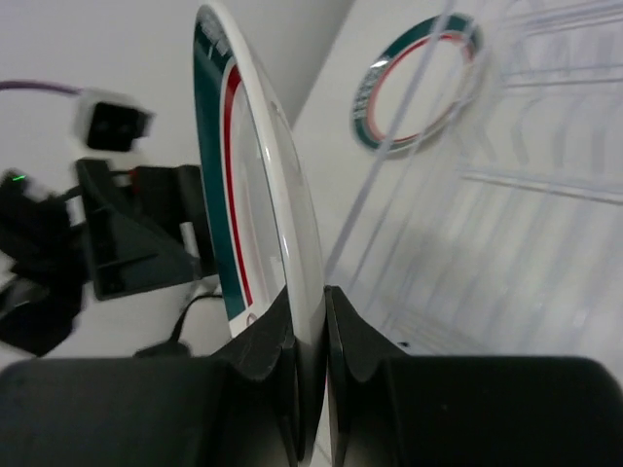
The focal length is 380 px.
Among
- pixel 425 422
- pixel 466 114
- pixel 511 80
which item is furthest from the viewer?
pixel 466 114

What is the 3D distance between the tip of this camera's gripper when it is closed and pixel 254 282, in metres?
0.087

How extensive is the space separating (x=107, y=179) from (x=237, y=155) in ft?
0.383

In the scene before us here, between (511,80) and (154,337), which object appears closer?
(511,80)

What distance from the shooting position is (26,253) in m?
0.301

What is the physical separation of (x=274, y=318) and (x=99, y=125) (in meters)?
0.271

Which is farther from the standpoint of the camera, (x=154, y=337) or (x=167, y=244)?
(x=154, y=337)

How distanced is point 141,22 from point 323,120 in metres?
0.357

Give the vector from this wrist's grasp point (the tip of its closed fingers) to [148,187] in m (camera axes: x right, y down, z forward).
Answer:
(-0.134, -0.062, 0.157)

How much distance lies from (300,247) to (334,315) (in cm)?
2.2

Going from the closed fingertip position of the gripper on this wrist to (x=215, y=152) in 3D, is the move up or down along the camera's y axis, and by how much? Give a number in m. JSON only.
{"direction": "up", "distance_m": 0.070}

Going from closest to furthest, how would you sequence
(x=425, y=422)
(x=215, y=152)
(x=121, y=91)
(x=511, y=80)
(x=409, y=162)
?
(x=425, y=422) → (x=215, y=152) → (x=511, y=80) → (x=409, y=162) → (x=121, y=91)

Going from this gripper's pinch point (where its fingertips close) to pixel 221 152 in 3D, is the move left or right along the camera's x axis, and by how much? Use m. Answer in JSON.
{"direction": "left", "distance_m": 0.052}

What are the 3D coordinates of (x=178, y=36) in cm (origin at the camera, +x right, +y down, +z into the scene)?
(-25.5, -36.8, 69.1)

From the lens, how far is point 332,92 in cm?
67.8

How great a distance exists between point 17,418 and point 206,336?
28.96 inches

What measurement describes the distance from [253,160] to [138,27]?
62.2 centimetres

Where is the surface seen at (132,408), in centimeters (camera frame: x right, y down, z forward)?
(-1.5, 1.4, 3.1)

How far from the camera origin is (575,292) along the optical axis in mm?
304

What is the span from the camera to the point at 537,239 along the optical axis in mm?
339

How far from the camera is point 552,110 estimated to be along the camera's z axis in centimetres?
36.9

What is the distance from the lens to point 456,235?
1.318 ft

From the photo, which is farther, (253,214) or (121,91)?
(121,91)

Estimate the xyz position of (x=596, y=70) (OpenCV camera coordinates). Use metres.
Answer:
(0.257, -0.155, 0.350)

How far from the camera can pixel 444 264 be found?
40.1cm

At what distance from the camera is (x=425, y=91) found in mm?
500

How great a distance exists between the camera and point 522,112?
0.392 m
